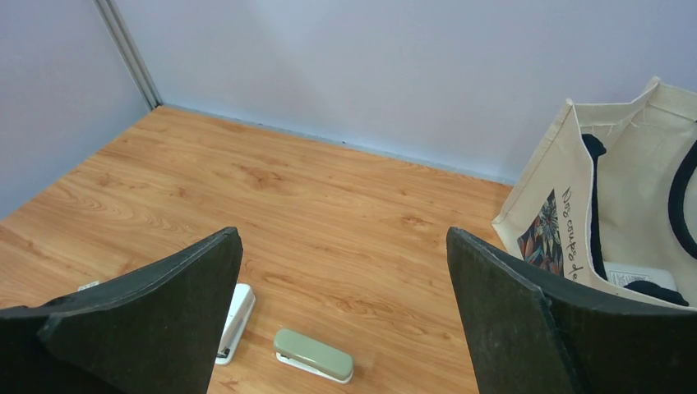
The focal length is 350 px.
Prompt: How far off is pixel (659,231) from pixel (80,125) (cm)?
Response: 112.7

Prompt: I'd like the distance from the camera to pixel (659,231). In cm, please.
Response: 47.1

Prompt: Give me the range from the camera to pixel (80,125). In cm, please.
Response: 82.5

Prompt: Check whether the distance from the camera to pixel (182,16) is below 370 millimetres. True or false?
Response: False.

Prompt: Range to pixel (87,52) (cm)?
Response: 79.9

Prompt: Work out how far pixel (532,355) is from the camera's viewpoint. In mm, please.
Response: 81

